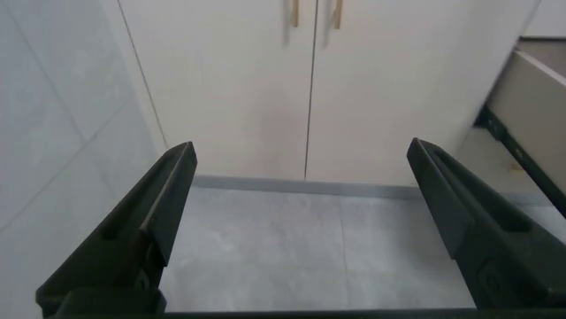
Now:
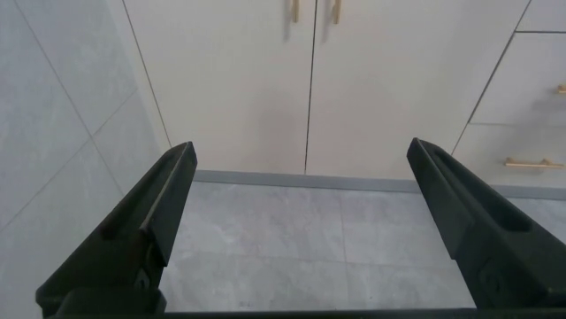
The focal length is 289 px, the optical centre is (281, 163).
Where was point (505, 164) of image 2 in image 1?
[509, 171]
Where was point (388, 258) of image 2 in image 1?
[390, 266]
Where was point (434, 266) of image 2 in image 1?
[437, 274]
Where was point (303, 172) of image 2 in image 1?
[303, 177]
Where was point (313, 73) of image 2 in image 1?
[313, 78]
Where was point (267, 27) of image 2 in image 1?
[266, 31]
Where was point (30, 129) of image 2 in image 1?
[22, 136]
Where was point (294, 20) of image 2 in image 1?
[295, 25]
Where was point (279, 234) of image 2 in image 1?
[279, 240]
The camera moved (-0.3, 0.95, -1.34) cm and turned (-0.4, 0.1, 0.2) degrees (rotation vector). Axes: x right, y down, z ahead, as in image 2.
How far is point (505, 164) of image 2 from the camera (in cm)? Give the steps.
Match in image 1: (509, 171)
Lens distortion: small
Without the rotation = (509, 171) rotated by (0.4, -0.1, -0.2) degrees = (508, 168)
Shift in y = 168 - 164 = 4 px, too small to triangulate
Estimated depth: about 79.7 cm
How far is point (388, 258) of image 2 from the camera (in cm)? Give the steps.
Match in image 1: (390, 266)
Lens distortion: small
Without the rotation = (390, 266) rotated by (0.4, -0.1, -0.2) degrees = (390, 263)
Shift in y = 263 - 258 = 5 px, too small to triangulate
Estimated depth: about 80.8 cm
